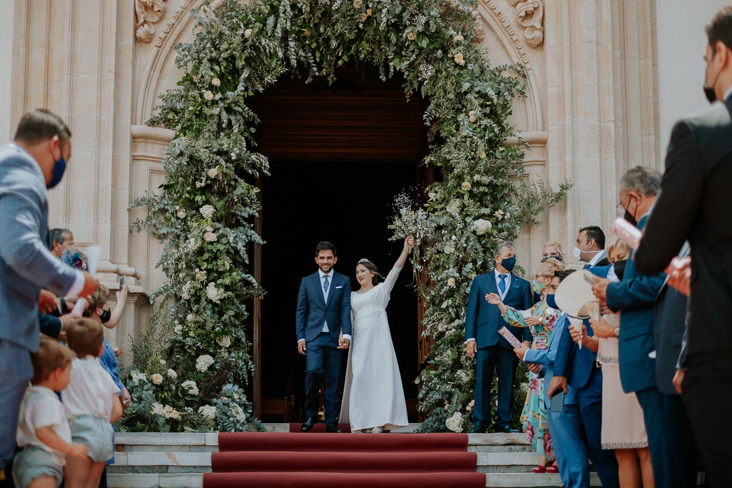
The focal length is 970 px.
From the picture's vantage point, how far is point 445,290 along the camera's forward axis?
1096cm

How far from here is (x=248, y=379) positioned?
11703mm

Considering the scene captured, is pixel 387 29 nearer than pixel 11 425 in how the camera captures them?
No

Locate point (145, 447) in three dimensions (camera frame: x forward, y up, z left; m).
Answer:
(8.83, -1.86, 2.01)

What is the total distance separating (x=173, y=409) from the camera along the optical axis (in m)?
10.0

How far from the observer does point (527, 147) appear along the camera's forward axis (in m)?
11.3

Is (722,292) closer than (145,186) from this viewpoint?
Yes

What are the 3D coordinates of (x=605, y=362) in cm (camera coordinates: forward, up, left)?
(615, -75, -152)

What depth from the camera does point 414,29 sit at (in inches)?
449

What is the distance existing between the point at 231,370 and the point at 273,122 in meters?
5.79

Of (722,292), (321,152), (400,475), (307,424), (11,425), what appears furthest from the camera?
(321,152)

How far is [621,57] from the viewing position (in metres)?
11.7

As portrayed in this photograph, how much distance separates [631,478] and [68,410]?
139 inches

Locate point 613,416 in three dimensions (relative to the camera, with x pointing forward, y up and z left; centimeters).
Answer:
(612, -109, -157)

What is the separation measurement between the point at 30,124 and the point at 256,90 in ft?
24.8

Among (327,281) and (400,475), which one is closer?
(400,475)

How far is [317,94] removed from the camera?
49.8 ft

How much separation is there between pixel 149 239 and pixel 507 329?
4.61m

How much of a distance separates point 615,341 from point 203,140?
20.4ft

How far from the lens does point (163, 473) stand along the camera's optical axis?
821 cm

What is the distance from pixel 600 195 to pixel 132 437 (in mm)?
5780

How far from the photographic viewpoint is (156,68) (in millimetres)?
11453

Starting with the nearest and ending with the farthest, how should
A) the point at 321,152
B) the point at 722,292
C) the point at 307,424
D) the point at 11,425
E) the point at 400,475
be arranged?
the point at 722,292 < the point at 11,425 < the point at 400,475 < the point at 307,424 < the point at 321,152
